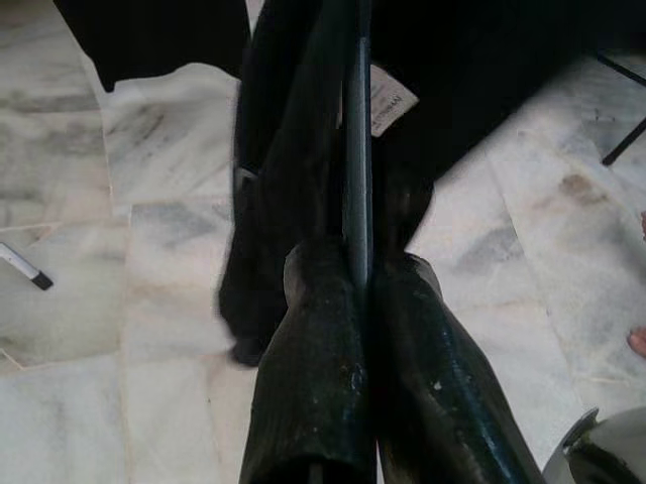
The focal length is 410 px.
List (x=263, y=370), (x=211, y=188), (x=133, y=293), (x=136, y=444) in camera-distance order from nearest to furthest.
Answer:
1. (x=263, y=370)
2. (x=136, y=444)
3. (x=133, y=293)
4. (x=211, y=188)

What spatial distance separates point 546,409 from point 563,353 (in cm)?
12.9

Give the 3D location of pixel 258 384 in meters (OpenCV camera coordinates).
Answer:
(-0.010, 0.021, 0.061)

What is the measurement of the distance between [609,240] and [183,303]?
3.286 ft

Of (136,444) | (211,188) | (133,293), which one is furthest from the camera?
(211,188)

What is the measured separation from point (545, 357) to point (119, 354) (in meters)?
0.86

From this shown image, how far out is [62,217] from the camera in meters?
0.92

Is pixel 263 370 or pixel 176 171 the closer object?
pixel 263 370

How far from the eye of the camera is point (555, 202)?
1.03 m

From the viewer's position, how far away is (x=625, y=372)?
33.09 inches

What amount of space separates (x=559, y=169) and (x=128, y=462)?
1.18 meters

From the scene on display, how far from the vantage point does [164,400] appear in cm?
76.2

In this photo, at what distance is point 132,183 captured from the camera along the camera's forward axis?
3.196ft

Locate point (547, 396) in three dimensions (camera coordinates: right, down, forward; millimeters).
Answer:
(439, 308, 805)

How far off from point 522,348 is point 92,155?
1.09 m

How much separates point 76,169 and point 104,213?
15.4cm

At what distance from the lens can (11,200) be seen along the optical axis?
0.93 meters

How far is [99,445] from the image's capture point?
72.3 cm

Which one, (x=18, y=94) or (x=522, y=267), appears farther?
(x=18, y=94)

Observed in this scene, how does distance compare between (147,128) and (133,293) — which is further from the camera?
(147,128)

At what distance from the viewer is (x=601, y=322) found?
88.9 cm

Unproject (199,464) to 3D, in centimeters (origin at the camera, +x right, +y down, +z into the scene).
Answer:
(-22.4, 39.4, 71.9)

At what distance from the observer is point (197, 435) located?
740 mm
